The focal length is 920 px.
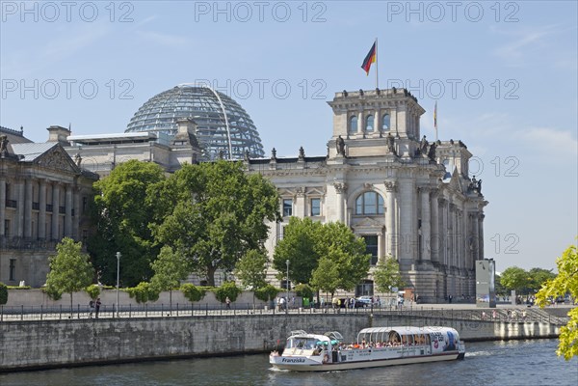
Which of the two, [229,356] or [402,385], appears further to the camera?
[229,356]

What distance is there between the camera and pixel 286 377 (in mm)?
65250

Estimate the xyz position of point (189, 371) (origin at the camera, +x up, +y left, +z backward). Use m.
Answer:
(-12.80, 7.18, -66.00)

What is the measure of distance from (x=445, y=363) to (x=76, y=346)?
31.3 metres

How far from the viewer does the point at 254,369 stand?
227 feet

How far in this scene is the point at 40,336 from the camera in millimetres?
63875

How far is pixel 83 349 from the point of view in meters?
66.9

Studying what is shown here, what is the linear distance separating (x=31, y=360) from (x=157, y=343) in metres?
11.9

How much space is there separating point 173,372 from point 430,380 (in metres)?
18.1

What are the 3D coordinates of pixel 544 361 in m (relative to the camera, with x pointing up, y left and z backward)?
(-14.00, -21.31, -76.38)

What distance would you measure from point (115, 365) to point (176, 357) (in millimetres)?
6630

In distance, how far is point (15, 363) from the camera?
6188 centimetres

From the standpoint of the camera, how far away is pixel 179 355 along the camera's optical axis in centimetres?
7381

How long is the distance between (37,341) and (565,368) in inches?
1580

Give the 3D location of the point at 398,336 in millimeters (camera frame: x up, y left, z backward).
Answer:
(-12396, -9474, -79438)

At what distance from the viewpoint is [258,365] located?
7188cm

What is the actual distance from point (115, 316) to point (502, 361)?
106ft

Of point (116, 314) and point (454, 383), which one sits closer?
point (454, 383)

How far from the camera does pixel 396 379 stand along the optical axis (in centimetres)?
6544

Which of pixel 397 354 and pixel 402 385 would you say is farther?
pixel 397 354

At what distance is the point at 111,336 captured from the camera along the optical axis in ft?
226
